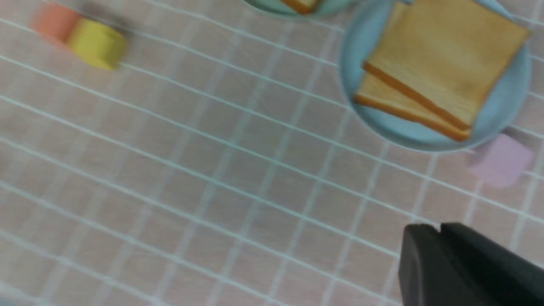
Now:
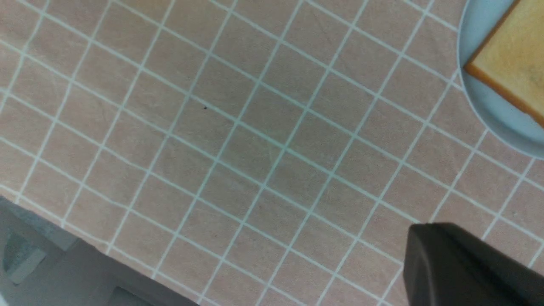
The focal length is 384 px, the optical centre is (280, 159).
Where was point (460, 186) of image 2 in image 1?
[375, 194]
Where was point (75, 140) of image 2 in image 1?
[15, 199]
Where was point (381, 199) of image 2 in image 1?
[305, 215]
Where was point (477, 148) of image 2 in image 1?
[382, 159]
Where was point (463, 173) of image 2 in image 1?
[375, 182]
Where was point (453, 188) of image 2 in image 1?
[368, 196]
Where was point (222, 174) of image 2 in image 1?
[154, 212]
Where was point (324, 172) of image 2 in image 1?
[251, 198]
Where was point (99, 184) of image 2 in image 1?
[35, 239]
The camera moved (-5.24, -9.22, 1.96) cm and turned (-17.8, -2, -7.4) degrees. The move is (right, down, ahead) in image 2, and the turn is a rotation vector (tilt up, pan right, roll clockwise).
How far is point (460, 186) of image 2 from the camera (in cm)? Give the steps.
In image 1: (375, 194)
Lens distortion: small
With the camera's turn undone = (375, 194) rotated by (17.8, 2, 7.4) degrees = (393, 87)
Parallax in y = 87 - 186 = -99 px
Pixels from centre = 87 - 159 = -72 px
Depth = (focal length · move down - pixels from centre · move ahead) / parallax = (384 · (-9.22) - (-72) · 1.96) / (-99) = (-3540.48 - (-141.12)) / (-99) = -3399.36 / (-99) = 34.3 cm
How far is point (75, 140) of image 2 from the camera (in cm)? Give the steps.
In image 1: (15, 199)
Lens distortion: small
With the camera's turn undone = (15, 199) rotated by (17.8, 2, 7.4) degrees = (32, 45)
Parallax in y = 45 - 140 = -95 px
Pixels from centre = 45 - 159 = -114 px
Depth = (focal length · move down - pixels from centre · move ahead) / parallax = (384 · (-9.22) - (-114) · 1.96) / (-95) = (-3540.48 - (-223.44)) / (-95) = -3317.04 / (-95) = 34.9 cm
